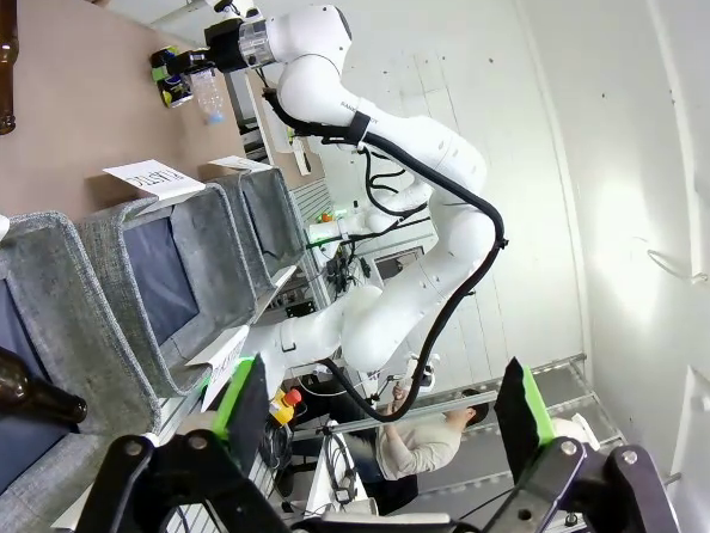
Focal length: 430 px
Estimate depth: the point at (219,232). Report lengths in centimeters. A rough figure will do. 70 cm
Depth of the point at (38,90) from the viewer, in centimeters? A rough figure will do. 42 cm
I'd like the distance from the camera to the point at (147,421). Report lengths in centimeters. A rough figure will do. 34 cm
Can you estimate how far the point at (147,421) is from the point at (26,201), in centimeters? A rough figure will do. 28 cm
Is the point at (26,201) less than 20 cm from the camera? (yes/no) No
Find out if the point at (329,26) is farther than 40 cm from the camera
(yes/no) Yes
